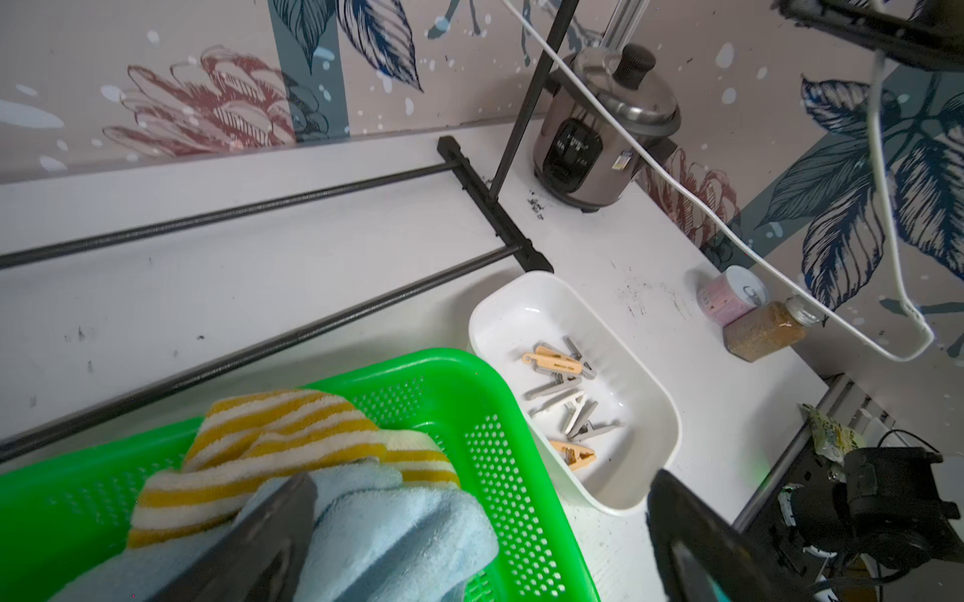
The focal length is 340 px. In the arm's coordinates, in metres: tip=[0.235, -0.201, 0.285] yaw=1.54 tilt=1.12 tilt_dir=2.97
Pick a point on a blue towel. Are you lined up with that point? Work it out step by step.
Blue towel: at (390, 532)
Where the gripper would land, going straight down: (416, 525)
Error right in the image ≈ -0.016 m
Error up in the image ≈ -0.004 m
Image right, in the arm's axes = (cos(yaw), sin(yaw)) = (cos(1.54), sin(1.54)) = (0.031, 1.000)
Image up, in the arm's axes = (-sin(yaw), cos(yaw)) = (-1.000, 0.031)
Move = error right × image right + error up × image up = -0.016 × (0.031, 1.000) + (-0.004) × (-1.000, 0.031) = (0.004, -0.016) m
Target = tip + move = (0.235, -0.201) + (0.004, -0.016) = (0.239, -0.217) m
Length of the move = √(0.004² + (-0.016)²) = 0.016 m
Lined up (within 0.02 m)? 0.016 < 0.02, so yes
